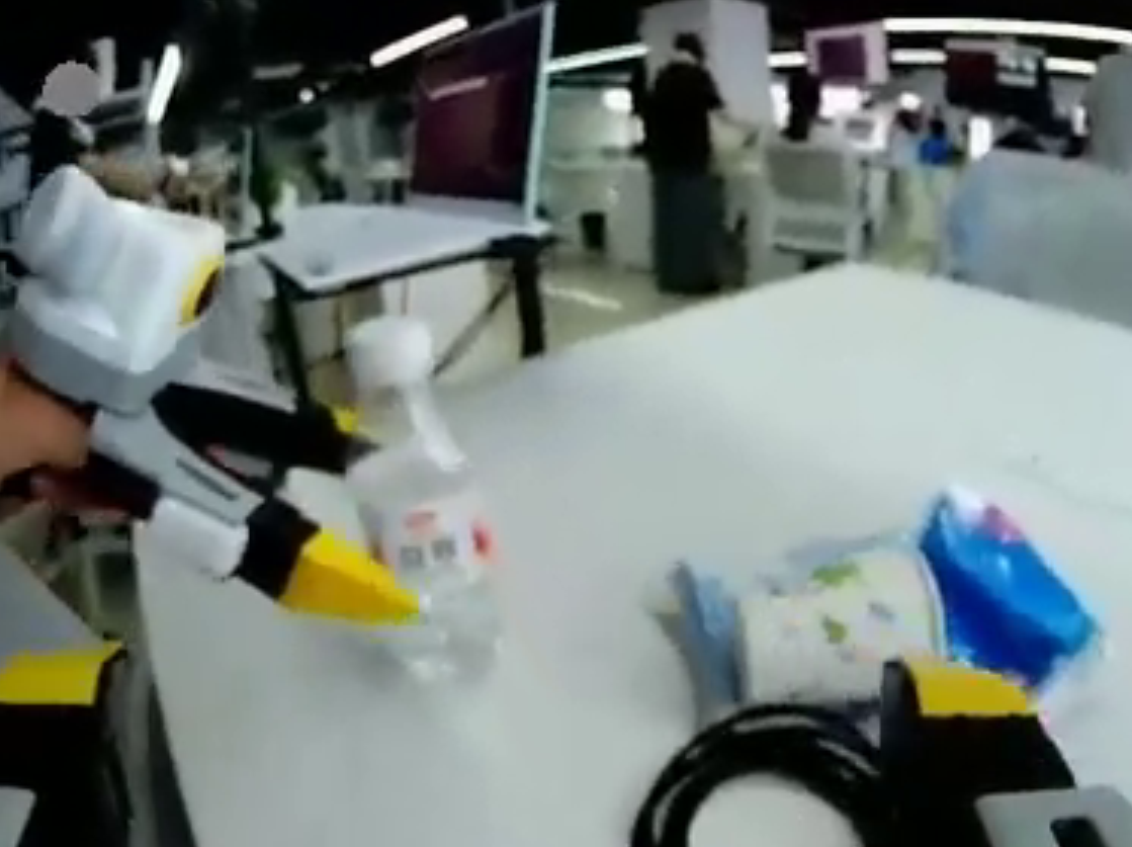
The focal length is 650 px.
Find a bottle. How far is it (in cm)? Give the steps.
Position in the image: (417, 493)
Opposite edges: (358, 511), (474, 485)
Span in the image = √((474 − 358)² + (511 − 485)²) = 119 px
Physical span ≈ 4.8 cm
Depth = focal length × physical span ÷ span in the image = 650 × 4.8 ÷ 119 = 26.2 cm
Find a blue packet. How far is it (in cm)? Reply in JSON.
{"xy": [1018, 620], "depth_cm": 20.6}
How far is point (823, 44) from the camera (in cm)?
280.8
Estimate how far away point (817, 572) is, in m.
0.242
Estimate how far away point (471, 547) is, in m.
0.264
